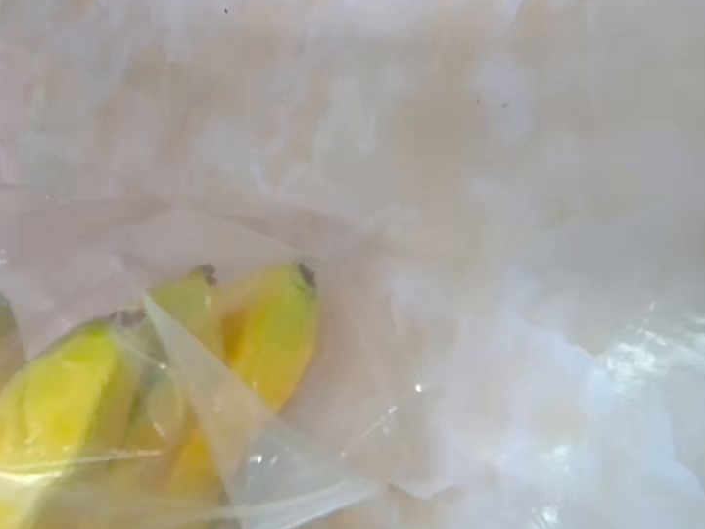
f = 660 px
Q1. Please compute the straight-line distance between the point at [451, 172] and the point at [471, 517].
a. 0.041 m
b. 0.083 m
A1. b.

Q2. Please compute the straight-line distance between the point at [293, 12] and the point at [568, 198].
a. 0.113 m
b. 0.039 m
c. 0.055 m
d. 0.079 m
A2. a.

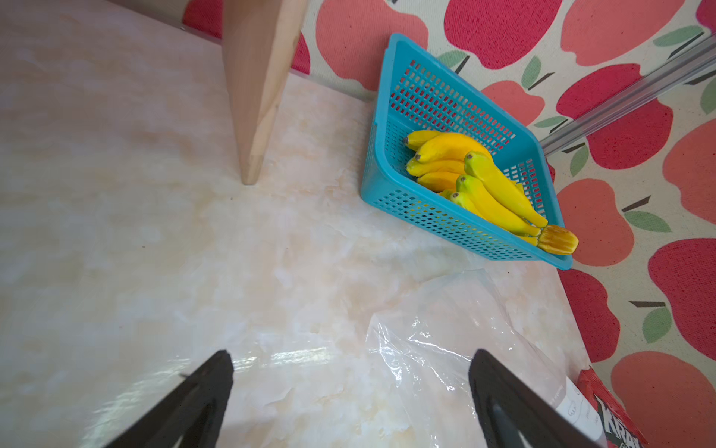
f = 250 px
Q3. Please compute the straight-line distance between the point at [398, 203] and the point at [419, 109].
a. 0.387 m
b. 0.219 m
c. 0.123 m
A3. b.

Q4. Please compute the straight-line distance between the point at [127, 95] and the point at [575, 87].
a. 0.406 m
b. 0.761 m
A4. b.

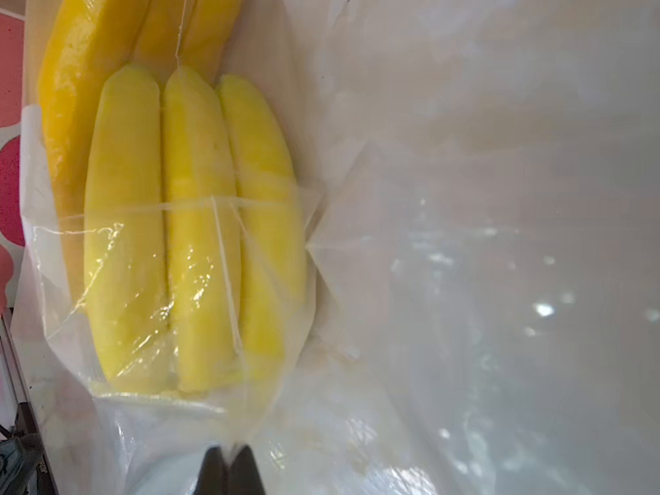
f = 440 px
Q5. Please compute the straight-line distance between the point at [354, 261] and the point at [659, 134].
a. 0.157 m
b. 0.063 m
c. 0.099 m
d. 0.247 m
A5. c.

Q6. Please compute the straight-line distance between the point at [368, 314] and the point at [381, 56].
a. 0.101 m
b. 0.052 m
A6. a.

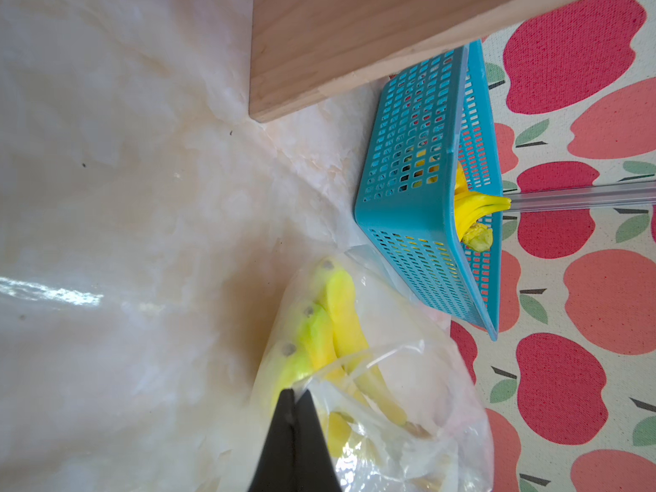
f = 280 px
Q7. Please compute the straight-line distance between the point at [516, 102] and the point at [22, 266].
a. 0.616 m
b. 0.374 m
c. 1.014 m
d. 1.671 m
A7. a.

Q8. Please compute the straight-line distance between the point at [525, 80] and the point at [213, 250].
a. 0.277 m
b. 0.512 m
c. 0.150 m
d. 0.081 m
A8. b.

